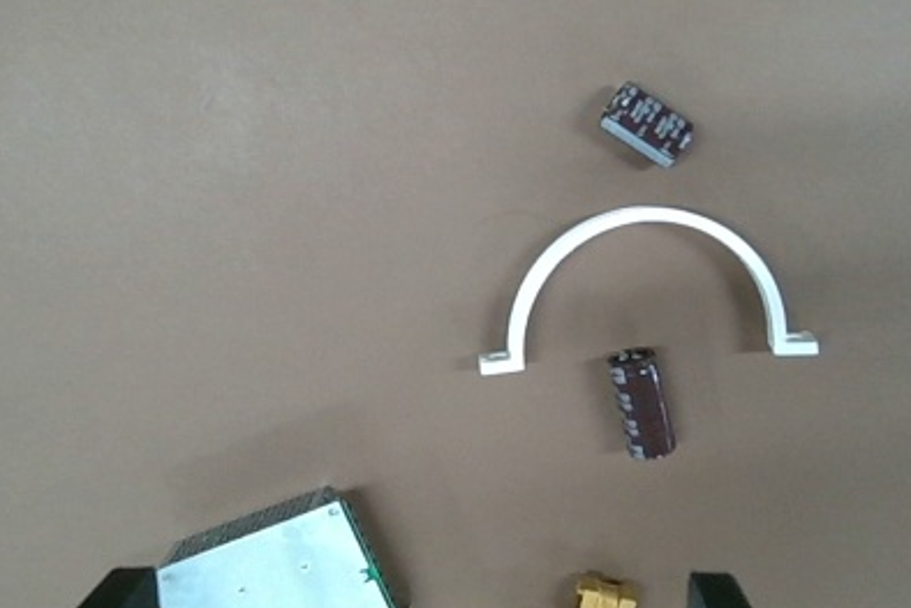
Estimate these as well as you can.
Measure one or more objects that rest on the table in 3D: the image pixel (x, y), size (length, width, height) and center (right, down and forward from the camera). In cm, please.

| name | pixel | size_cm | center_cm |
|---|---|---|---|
| black cylindrical capacitor | [634, 373] | [6.4, 2.7, 2.5] | [11.1, 5.8, 53.9] |

